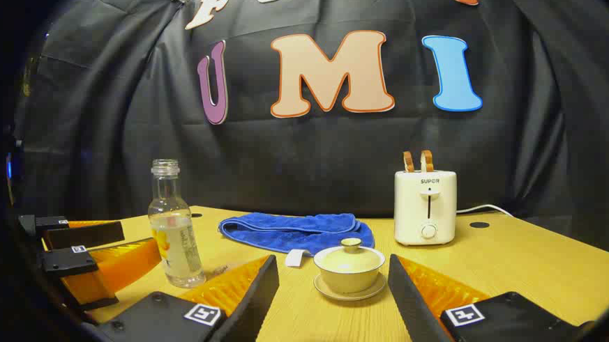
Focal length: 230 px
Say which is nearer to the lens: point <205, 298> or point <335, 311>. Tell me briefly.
point <205, 298>
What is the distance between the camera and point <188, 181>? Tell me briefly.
Maybe 0.83 m.
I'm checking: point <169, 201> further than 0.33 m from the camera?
no
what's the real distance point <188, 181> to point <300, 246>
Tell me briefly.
My estimate is 0.62 m.
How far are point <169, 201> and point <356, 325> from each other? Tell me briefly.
Roughly 0.29 m.
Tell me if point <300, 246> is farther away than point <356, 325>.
yes
